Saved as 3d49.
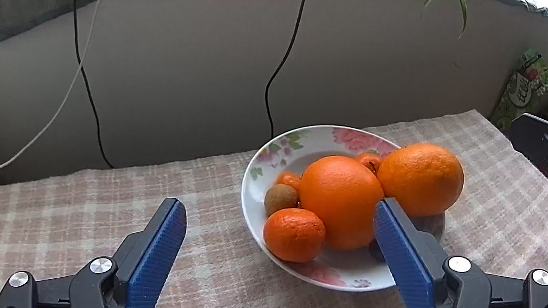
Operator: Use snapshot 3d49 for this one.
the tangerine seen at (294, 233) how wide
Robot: ~4.0 centimeters.
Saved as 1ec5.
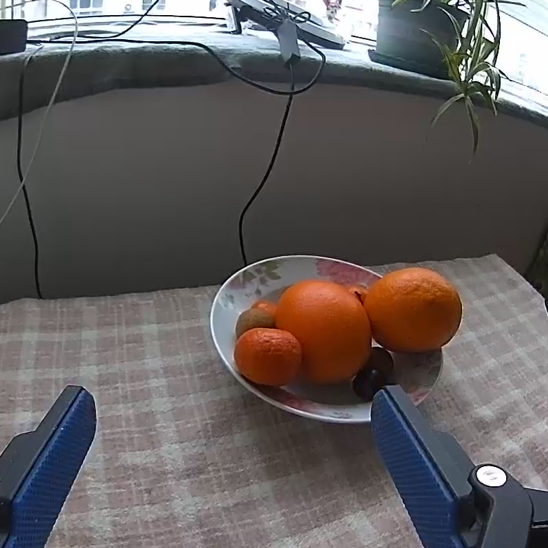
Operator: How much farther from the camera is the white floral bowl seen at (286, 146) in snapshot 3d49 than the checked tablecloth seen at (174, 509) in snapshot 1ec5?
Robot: 8.5 centimeters.
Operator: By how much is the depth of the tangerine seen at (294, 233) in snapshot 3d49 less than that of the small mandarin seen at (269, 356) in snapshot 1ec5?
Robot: 5.6 centimeters.
